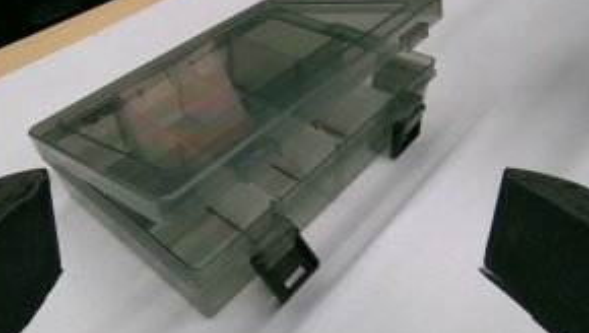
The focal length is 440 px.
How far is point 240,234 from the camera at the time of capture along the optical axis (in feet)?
0.581

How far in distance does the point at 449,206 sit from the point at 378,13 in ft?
0.394

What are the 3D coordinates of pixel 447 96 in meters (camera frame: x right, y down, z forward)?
(0.104, -0.048, 0.319)

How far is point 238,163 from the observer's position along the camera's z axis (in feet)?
0.581

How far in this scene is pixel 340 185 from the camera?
0.796 ft

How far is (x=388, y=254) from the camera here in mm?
222

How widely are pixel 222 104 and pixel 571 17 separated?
0.321 metres

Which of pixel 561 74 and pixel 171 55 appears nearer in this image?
pixel 171 55

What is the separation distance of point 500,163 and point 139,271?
8.31 inches

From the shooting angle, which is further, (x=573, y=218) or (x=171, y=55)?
(x=171, y=55)

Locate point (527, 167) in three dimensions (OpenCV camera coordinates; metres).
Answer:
(0.131, 0.001, 0.267)

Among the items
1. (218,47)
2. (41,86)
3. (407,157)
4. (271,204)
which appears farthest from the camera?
(41,86)

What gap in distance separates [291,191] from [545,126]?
188 millimetres

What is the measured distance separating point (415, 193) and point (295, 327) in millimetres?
104

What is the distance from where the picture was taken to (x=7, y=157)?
0.275 meters

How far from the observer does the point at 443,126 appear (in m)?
0.295

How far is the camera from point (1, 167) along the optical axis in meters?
0.267

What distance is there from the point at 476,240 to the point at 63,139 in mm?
223

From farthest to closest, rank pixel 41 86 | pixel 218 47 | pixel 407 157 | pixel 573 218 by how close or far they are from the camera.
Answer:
pixel 41 86, pixel 218 47, pixel 407 157, pixel 573 218

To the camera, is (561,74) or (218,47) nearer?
(218,47)

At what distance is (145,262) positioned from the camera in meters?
0.216

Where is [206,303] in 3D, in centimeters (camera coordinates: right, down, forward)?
(-3.8, 5.9, 18.6)

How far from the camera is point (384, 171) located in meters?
0.265
